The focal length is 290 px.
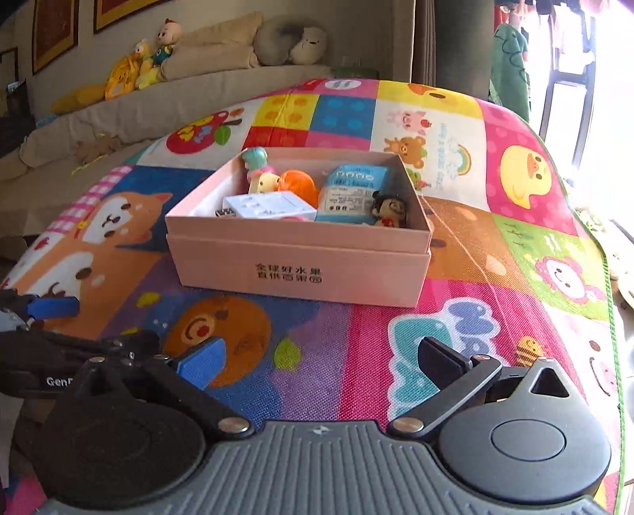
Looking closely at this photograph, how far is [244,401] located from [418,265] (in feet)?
0.48

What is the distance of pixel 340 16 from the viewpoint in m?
0.94

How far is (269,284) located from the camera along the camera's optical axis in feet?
0.74

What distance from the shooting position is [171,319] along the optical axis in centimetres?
21.4

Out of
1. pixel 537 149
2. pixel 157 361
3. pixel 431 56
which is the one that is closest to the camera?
pixel 157 361

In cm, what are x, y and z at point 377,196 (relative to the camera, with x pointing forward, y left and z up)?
(27.4, -5.5, 6.8)

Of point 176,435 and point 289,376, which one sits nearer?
point 176,435

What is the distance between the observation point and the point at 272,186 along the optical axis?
1.011ft

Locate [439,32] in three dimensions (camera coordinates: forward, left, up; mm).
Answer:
(627, -360, 711)

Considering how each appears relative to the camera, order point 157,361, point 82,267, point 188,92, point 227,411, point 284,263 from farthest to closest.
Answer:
point 188,92, point 82,267, point 284,263, point 157,361, point 227,411

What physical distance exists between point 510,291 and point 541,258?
15.1cm

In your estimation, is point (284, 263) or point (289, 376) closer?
point (289, 376)

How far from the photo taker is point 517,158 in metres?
0.41

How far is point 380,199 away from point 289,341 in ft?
0.51

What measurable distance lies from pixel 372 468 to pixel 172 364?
0.07m

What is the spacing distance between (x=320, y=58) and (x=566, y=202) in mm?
1084

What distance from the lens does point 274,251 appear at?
0.21 m

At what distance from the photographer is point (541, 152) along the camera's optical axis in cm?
40.9

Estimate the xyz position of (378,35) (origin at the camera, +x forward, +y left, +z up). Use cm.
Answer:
(97.0, -25.2, 100.6)

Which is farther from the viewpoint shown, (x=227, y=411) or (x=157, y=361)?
(x=157, y=361)

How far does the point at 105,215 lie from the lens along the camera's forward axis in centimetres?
34.2

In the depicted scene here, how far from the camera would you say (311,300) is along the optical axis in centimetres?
23.0

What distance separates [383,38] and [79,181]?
136.9 centimetres
